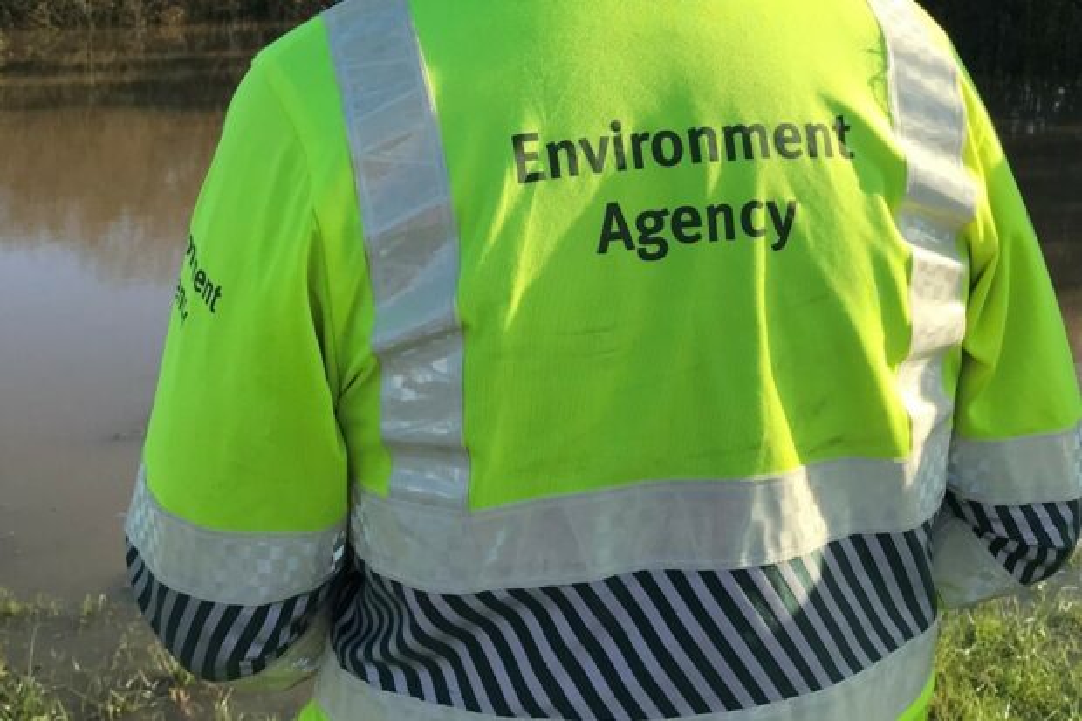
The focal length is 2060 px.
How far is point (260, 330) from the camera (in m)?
1.360
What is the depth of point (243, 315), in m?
1.366
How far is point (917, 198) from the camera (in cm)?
145.0
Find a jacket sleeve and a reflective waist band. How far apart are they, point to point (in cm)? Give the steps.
Jacket sleeve: at (246, 421), depth ≈ 138.4 cm
Reflective waist band: at (648, 524), depth ≈ 141.2 cm
Offset across the image ≈ 28.0 cm
Depth offset = 141.2 − 138.4 = 2.8 cm
Straight-line distance = √(offset across the image² + depth offset²) = √(28.0² + 2.8²) = 28.1 cm
